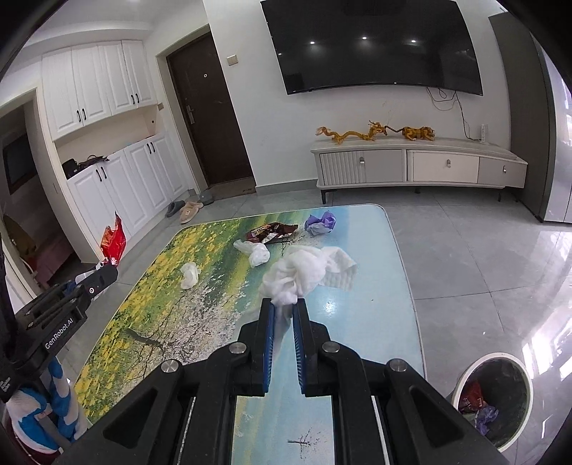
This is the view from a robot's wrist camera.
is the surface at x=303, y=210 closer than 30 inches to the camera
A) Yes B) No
A) Yes
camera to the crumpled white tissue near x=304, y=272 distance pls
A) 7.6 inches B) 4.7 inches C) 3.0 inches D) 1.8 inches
B) 4.7 inches
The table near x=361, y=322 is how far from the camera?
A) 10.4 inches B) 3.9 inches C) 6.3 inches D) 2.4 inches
A) 10.4 inches
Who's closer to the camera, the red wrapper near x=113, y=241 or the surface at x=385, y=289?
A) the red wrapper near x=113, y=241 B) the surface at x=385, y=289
A) the red wrapper near x=113, y=241
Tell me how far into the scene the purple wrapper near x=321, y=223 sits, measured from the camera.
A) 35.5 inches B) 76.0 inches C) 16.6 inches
C) 16.6 inches
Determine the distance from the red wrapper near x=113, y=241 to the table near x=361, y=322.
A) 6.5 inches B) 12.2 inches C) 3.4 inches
B) 12.2 inches
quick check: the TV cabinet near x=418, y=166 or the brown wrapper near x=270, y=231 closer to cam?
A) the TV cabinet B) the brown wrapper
B) the brown wrapper
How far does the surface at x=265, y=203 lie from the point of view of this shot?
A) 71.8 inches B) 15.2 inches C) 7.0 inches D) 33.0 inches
A) 71.8 inches
